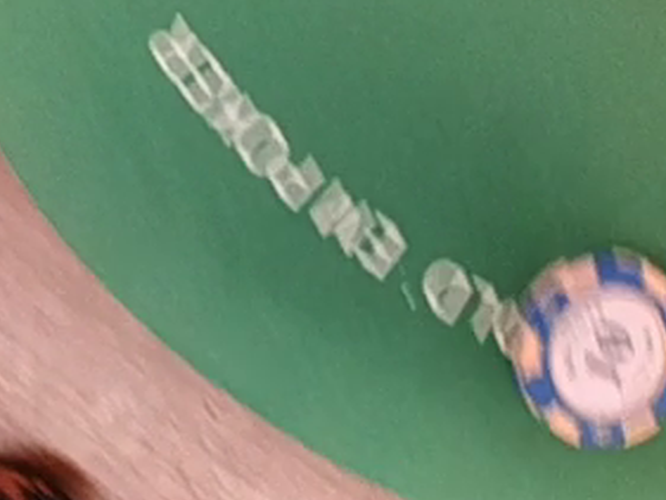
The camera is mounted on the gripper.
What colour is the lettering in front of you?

White, or pale green-white

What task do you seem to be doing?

Probably picking up or placing a poker chip

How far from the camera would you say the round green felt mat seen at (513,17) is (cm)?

17.5 cm.

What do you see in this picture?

A blurry close-up shows a poker chip on a green surface with white lettering and a curved edge, with a pinkish-tan area beyond it.

